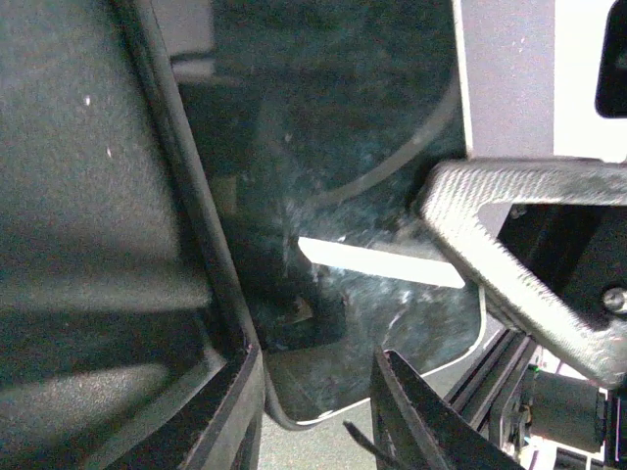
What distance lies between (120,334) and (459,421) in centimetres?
6.8

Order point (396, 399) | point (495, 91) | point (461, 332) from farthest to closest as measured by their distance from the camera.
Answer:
point (495, 91) → point (461, 332) → point (396, 399)

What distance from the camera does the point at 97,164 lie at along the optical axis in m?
0.076

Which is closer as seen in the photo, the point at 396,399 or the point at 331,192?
the point at 396,399

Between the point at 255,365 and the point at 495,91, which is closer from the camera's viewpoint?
the point at 255,365

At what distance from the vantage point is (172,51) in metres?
0.080

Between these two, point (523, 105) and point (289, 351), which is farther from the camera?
point (523, 105)

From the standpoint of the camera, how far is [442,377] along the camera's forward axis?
0.764 ft

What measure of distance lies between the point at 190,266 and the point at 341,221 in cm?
3.9

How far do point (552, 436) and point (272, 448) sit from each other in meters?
0.344

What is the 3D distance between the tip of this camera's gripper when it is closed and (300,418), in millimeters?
22

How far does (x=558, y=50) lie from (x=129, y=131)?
67.2 cm

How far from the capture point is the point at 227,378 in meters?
0.075

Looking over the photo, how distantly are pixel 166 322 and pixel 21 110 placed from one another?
1.99 inches

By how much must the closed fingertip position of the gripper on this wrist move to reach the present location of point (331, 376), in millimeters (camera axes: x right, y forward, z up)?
(4, 12, -6)

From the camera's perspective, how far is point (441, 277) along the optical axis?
108mm

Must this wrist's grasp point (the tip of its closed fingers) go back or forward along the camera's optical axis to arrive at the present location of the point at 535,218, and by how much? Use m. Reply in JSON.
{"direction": "forward", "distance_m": 0.037}

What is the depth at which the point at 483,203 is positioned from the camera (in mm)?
98

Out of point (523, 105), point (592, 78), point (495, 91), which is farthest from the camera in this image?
point (592, 78)

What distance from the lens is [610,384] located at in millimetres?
106

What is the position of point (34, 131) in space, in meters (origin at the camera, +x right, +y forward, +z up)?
(-0.050, 0.068, 0.019)

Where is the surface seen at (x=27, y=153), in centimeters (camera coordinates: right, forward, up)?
(-5.1, 6.7, 1.5)

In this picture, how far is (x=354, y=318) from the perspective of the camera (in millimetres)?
104

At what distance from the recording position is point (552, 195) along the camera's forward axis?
3.86 inches

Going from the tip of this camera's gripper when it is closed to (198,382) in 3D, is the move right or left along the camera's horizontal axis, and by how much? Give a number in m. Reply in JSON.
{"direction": "left", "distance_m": 0.030}

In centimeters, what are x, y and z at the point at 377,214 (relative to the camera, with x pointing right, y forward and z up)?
(1.6, 9.9, 0.6)

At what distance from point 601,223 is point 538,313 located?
35 millimetres
